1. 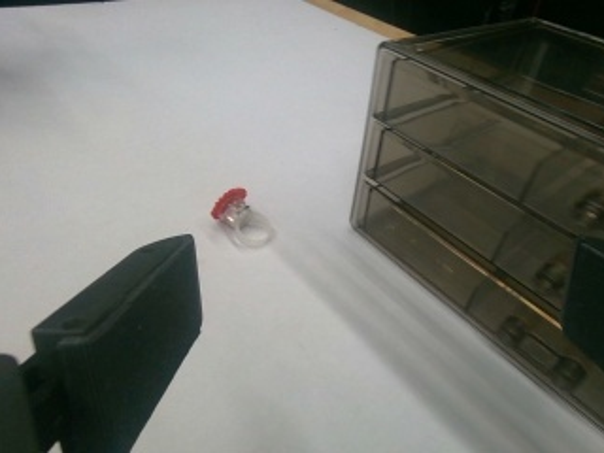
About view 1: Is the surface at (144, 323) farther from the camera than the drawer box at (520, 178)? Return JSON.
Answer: {"estimate": false}
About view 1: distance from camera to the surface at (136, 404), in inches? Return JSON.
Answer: {"estimate_in": 2.8}
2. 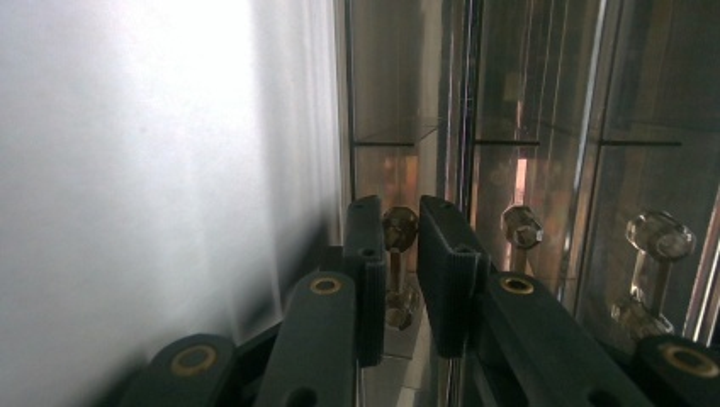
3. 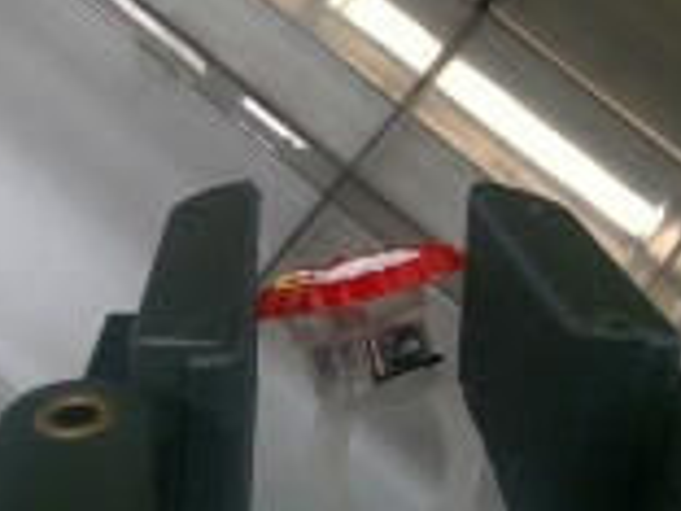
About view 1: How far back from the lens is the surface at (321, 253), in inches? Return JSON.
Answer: {"estimate_in": 8.7}
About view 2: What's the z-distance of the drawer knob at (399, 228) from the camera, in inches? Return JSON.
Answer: {"estimate_in": 3.7}
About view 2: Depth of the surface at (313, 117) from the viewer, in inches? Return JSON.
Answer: {"estimate_in": 3.2}
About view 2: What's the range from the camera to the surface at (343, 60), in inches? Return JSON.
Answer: {"estimate_in": 3.7}
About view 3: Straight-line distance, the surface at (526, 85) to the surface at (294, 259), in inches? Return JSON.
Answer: {"estimate_in": 2.0}
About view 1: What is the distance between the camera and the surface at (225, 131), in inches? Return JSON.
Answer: {"estimate_in": 12.3}
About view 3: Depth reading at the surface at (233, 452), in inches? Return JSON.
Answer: {"estimate_in": 2.7}
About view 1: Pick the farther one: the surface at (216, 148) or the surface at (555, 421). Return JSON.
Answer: {"estimate": "surface at (216, 148)"}
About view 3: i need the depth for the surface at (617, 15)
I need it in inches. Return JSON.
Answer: {"estimate_in": 4.4}
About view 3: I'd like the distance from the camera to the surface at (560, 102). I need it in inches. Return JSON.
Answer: {"estimate_in": 6.5}
